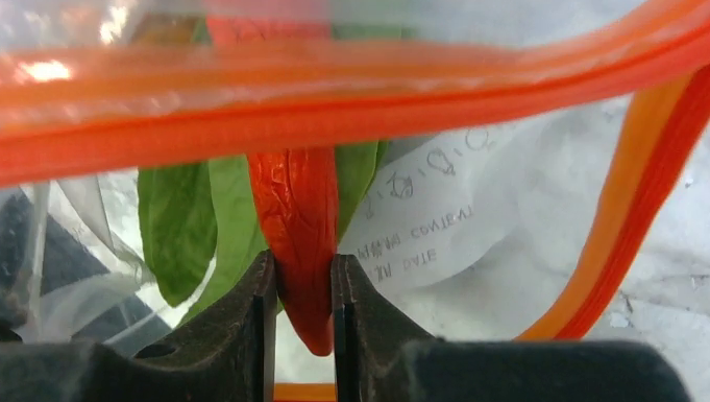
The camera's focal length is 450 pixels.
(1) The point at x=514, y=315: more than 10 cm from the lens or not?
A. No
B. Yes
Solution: B. Yes
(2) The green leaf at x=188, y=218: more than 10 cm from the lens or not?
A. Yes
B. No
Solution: A. Yes
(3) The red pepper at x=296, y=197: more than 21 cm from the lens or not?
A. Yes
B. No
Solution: B. No
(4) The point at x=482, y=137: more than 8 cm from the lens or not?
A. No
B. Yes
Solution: B. Yes
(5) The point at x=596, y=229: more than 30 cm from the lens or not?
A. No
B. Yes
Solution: A. No
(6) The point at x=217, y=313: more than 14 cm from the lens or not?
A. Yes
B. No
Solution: B. No
